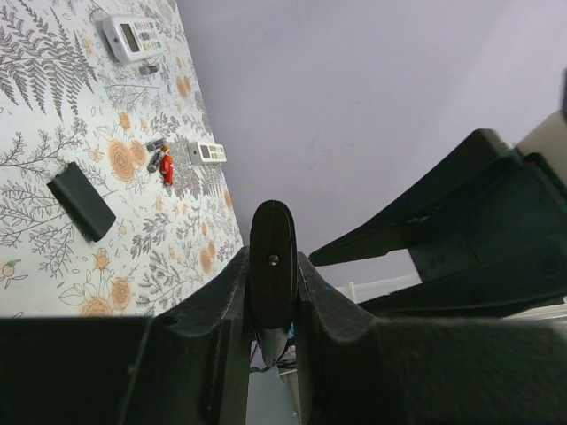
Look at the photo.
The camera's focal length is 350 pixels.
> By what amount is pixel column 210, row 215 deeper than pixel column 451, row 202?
Looks like 42.0 cm.
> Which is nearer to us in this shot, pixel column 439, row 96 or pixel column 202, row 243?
Going with pixel column 202, row 243.
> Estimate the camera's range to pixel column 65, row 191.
Close to 27.4 cm.
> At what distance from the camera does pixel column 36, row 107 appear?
I'd say 27.0 cm.
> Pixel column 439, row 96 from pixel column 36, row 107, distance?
approx 69.9 cm
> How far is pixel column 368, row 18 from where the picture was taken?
It's about 68.8 cm away.
